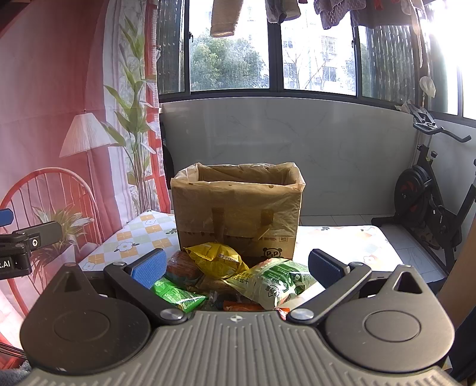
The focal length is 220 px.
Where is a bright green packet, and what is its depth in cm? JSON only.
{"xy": [175, 293], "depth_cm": 38.1}
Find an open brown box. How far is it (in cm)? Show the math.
Position in the image: (238, 208)
Edges: (175, 214), (299, 214)
Span in the image = 299 - 175 = 124 px
Real span ≈ 29.3 cm
Distance from the camera = focal length * real span / span in the image = 220 * 29.3 / 124 = 52.0 cm
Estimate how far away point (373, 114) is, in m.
1.49
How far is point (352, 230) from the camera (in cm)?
69.0
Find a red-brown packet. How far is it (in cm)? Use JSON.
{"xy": [181, 267], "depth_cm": 49.3}
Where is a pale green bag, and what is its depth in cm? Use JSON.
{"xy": [275, 281], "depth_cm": 36.5}
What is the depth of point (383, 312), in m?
0.05
